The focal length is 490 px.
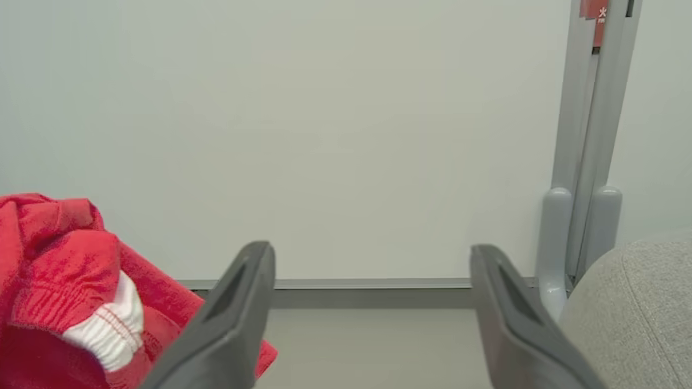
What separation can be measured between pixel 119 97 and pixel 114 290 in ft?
1.95

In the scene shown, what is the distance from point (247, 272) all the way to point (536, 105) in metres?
0.63

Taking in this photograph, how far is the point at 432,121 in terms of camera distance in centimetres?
67.3

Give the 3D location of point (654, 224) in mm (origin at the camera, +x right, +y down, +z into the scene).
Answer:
(448, 44, 699)

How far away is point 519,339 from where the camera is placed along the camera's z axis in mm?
81

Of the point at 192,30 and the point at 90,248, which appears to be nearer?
the point at 90,248

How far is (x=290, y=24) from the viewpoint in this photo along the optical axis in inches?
25.15

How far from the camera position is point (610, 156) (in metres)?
0.66

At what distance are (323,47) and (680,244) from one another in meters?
0.46

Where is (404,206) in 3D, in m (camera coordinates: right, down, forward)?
(0.088, 0.019, 0.735)

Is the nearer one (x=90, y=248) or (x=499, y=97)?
(x=90, y=248)

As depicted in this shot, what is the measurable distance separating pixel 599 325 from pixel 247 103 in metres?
0.52

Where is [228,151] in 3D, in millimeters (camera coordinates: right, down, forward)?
(-173, -62, 730)

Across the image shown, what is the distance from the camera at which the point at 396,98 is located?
666 mm

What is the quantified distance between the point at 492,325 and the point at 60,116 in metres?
0.80

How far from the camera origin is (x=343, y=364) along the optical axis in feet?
2.42

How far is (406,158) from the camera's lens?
2.302ft

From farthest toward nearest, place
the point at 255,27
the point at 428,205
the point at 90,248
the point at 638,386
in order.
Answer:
the point at 428,205
the point at 255,27
the point at 638,386
the point at 90,248

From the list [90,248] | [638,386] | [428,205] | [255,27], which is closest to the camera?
[90,248]

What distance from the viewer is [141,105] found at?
28.03 inches

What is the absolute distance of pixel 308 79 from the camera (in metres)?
0.67

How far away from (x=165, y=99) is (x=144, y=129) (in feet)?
0.20
